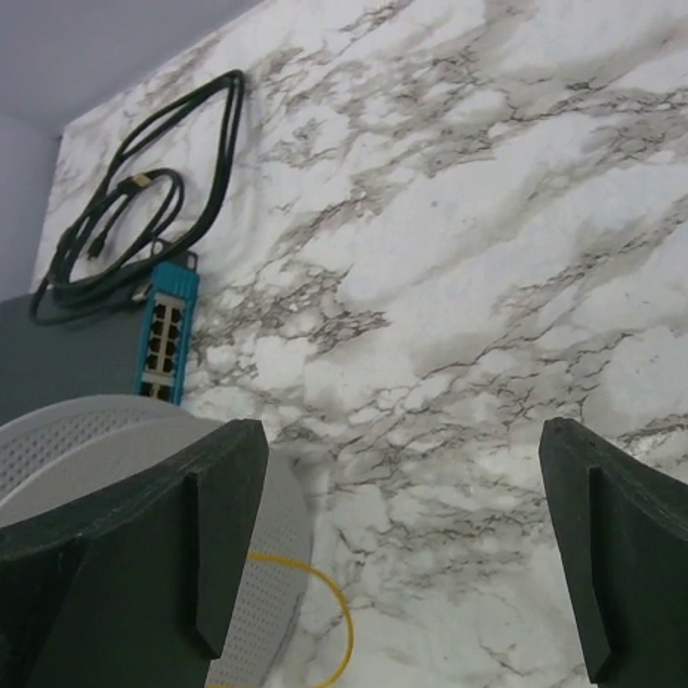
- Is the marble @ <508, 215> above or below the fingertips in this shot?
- The marble @ <508, 215> appears above the fingertips in the shot.
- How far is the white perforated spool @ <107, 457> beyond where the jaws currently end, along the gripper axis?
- The gripper's remaining advance to be level with the white perforated spool @ <107, 457> is 49 millimeters.
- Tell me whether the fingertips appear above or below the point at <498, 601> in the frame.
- In the frame, the fingertips are above the point at <498, 601>.
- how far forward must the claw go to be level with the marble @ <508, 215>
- To be level with the marble @ <508, 215>, the gripper must still advance 203 millimeters.
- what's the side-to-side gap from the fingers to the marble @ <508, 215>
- The left/right gap between the gripper fingers and the marble @ <508, 215> measures 56 millimeters to the right.
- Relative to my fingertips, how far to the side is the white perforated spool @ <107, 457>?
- In the left-right direction, the white perforated spool @ <107, 457> is displaced from the claw by 133 millimeters to the left.
